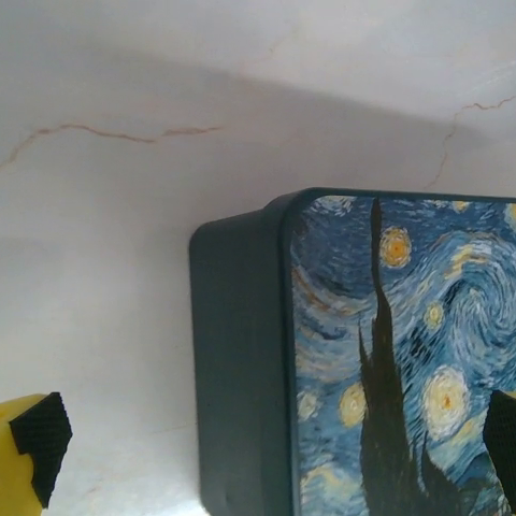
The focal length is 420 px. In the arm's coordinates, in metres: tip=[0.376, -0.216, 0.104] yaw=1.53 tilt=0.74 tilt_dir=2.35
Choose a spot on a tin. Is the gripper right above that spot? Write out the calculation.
Tin: at (395, 344)
Spot straight below the gripper: (159, 360)
Gap right in the picture ≈ 0.048 m
Gap up in the picture ≈ 0.011 m
Picture right, in the arm's axes = (cos(yaw), sin(yaw)) = (cos(1.53), sin(1.53)) = (0.041, 0.999)
Picture up, in the arm's axes = (-sin(yaw), cos(yaw)) = (-0.999, 0.041)
Move = gap right × picture right + gap up × picture up = 0.048 × (0.041, 0.999) + 0.011 × (-0.999, 0.041) = (-0.009, 0.048) m
New position = tip + move = (0.376, -0.216) + (-0.009, 0.048) = (0.367, -0.168) m
Length of the move = √((-0.009)² + 0.048²) = 0.049 m
Lined up (within 0.02 m)? 0.049 ≥ 0.02, so no
